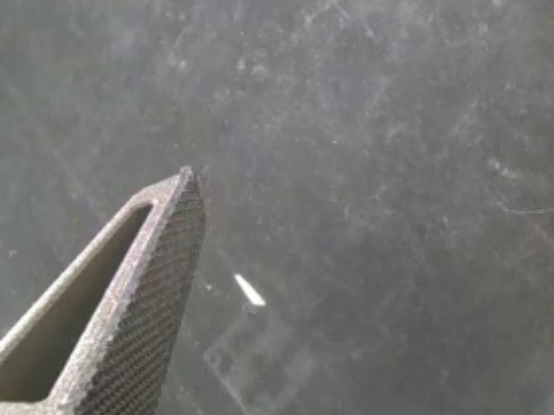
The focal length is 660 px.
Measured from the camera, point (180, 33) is 14.7 inches away.
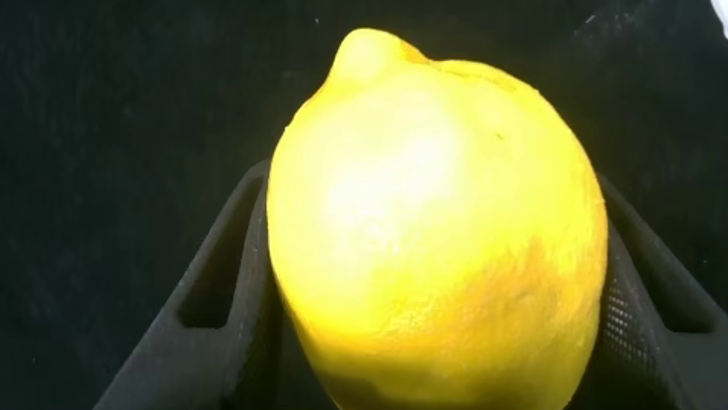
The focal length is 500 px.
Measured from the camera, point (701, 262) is 4.6 inches away.
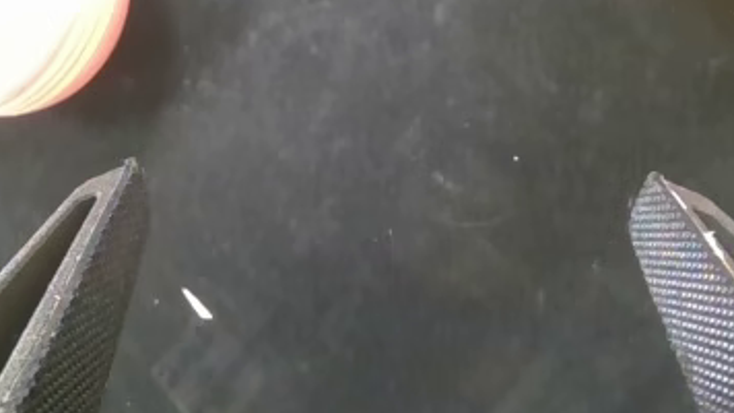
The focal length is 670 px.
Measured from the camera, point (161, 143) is 13.7 inches away.
